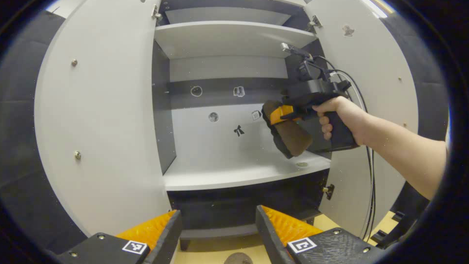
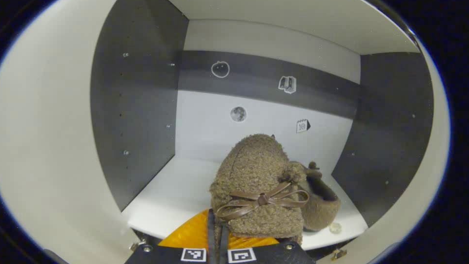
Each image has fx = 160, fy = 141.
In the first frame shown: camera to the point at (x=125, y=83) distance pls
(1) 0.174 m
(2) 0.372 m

1

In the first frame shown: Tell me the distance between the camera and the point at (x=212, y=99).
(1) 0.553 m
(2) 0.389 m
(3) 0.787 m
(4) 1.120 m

1

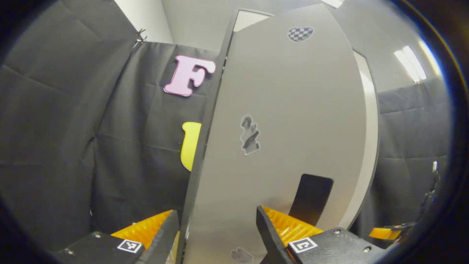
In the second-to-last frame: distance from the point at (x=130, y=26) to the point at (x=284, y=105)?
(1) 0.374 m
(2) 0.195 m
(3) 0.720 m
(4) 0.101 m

1

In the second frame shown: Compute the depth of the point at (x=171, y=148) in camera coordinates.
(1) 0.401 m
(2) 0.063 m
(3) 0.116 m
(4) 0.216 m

1

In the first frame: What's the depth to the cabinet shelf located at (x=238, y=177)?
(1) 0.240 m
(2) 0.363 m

2

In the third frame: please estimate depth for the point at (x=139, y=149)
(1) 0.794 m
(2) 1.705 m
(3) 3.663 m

1

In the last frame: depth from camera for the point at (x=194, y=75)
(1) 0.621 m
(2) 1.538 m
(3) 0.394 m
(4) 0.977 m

4

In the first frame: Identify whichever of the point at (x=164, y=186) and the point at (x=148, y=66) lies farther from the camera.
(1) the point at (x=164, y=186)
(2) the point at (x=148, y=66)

1

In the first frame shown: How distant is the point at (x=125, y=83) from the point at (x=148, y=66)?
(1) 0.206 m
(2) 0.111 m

2

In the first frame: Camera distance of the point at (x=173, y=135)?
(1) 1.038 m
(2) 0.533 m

2

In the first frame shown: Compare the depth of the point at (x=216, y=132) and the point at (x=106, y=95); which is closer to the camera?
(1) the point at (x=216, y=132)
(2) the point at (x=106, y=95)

2

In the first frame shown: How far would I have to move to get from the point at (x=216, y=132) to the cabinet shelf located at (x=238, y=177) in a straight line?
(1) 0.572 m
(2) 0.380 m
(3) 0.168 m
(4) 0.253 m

4

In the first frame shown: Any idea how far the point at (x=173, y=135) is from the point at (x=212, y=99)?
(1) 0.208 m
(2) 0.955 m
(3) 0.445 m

1

